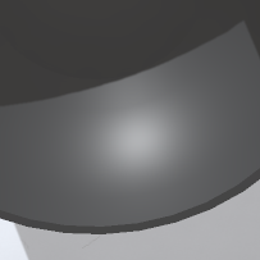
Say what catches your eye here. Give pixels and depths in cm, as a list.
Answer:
- bowl [91, 3]: 20.1 cm

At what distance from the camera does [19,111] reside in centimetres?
21.0

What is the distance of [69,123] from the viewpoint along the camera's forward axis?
21.4 cm

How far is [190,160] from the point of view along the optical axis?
0.673 ft

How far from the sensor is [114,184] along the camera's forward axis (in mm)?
208

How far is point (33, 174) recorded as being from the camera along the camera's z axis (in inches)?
8.11

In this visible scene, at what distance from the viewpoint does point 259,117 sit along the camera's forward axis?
0.195m
